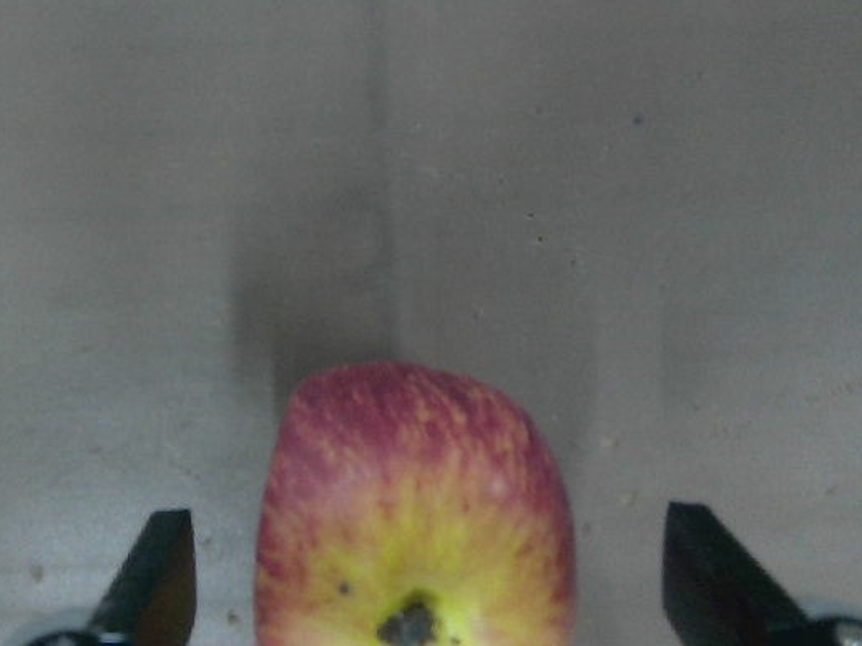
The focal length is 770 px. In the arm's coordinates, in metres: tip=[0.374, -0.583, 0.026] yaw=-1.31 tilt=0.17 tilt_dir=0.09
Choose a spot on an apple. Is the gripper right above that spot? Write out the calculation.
Apple: at (417, 528)
Spot straight below the gripper: (424, 527)
Gap right in the image: about -0.005 m
Gap up in the image: about 0.012 m
Image right, in the arm's axes = (cos(yaw), sin(yaw)) = (cos(-1.31), sin(-1.31)) = (0.258, -0.966)
Image up, in the arm's axes = (-sin(yaw), cos(yaw)) = (0.966, 0.258)
Move = gap right * image right + gap up * image up = -0.005 * (0.258, -0.966) + 0.012 * (0.966, 0.258) = (0.010, 0.008) m
Target = tip + move = (0.374, -0.583) + (0.010, 0.008) = (0.384, -0.575) m
Length of the move = sqrt(0.010^2 + 0.008^2) = 0.013 m
Lined up (within 0.02 m)? 0.013 < 0.02, so yes
